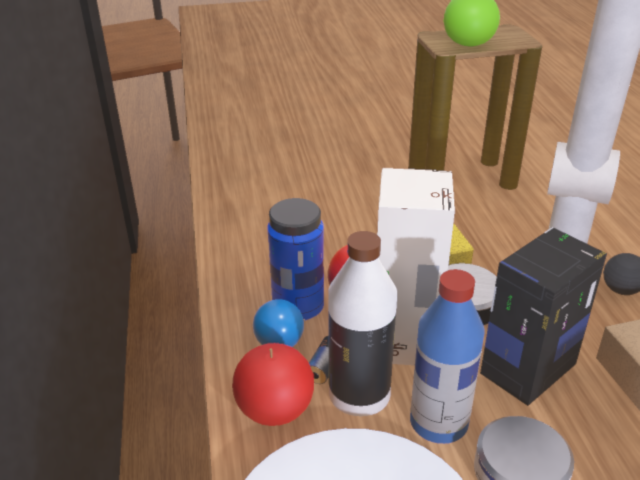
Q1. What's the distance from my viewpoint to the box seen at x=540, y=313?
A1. 65.9 centimeters, roughly.

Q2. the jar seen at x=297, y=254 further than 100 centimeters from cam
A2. No

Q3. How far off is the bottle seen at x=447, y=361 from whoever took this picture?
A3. Depth: 62.3 centimeters.

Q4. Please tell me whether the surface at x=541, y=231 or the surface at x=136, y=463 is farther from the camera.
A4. The surface at x=136, y=463 is farther.

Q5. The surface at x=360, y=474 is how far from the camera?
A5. I'd estimate 65.3 centimeters.

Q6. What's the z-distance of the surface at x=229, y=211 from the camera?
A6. 102.6 centimeters.

